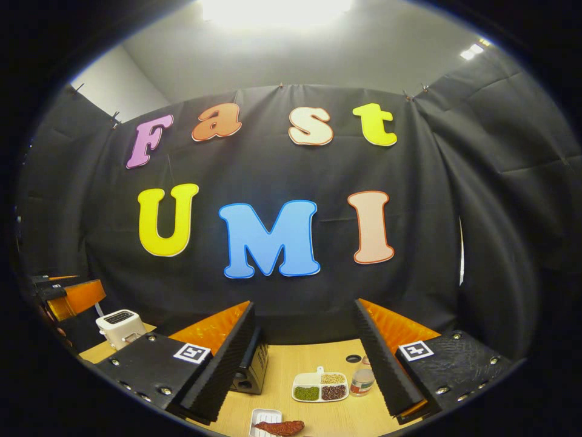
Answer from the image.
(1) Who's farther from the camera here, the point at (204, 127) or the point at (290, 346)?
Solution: point at (204, 127)
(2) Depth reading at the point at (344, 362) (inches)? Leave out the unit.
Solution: 18.6
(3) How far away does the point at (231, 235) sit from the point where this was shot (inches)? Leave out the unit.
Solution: 27.0
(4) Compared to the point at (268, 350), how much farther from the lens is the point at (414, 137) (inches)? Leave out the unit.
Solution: 5.7
